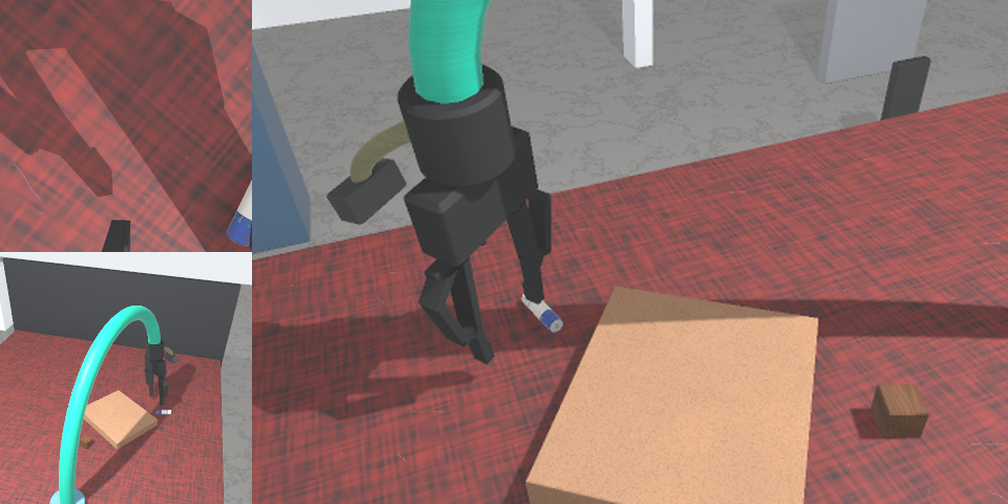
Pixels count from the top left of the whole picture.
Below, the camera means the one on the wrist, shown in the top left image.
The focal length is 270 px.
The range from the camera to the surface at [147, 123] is 15.4 centimeters.
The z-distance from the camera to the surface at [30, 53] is 14.5 centimeters.
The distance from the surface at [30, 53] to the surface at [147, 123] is 7.2 centimeters.
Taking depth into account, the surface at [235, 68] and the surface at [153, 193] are 8.8 centimeters apart.
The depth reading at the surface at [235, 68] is 15.3 centimeters.
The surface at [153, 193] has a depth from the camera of 15.8 centimeters.
